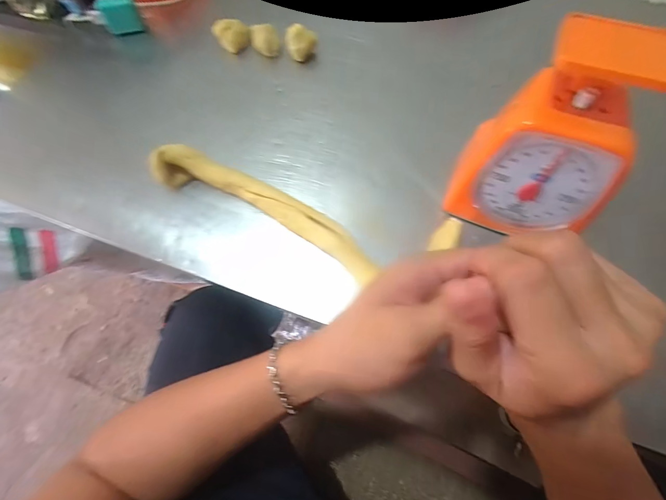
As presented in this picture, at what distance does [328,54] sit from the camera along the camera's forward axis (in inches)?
16.68

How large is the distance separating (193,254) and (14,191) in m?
0.256

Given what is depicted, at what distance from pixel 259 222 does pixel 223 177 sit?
6.1 centimetres

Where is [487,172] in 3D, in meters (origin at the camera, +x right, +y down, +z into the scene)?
(0.140, -0.070, 0.285)

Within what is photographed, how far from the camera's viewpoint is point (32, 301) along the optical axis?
1.128 m

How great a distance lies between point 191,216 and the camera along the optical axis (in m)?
0.344

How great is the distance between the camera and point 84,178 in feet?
1.186

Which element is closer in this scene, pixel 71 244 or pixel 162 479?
pixel 162 479

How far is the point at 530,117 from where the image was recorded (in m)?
0.248

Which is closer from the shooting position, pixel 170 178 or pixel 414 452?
pixel 170 178

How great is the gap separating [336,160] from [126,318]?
105.6cm

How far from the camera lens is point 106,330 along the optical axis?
1.050 meters

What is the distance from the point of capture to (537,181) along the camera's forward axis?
0.899 ft

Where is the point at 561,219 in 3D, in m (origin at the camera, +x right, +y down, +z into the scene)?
(0.214, -0.029, 0.294)

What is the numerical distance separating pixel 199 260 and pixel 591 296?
0.319m

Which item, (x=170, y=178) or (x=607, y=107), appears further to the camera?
(x=170, y=178)

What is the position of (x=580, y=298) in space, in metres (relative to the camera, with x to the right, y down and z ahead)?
(0.108, 0.021, 0.137)

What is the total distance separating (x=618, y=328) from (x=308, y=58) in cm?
43.9

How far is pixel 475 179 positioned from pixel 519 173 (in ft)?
0.117

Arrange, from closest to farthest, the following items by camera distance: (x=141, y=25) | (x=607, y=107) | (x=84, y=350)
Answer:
(x=607, y=107) → (x=141, y=25) → (x=84, y=350)

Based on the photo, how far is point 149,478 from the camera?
25.3 centimetres

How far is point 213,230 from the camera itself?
1.101 feet

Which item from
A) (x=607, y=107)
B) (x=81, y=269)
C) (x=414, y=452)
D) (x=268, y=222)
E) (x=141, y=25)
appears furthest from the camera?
(x=81, y=269)
